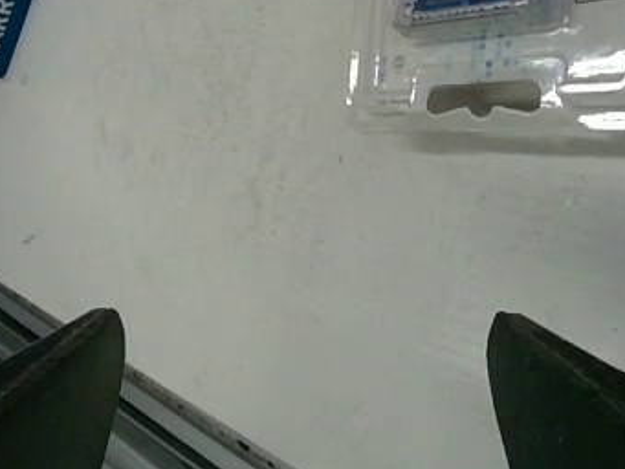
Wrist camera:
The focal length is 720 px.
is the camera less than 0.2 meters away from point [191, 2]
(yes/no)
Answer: No
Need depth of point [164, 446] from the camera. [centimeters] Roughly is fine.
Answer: Roughly 36 centimeters from the viewpoint.
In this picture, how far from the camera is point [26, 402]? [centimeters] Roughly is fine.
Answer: Around 10 centimeters.
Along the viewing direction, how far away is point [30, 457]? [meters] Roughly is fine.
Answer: The camera is 0.10 meters from point [30, 457].
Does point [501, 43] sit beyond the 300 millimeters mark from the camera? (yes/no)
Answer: No
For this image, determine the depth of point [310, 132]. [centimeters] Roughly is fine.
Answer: Its depth is about 28 centimeters.
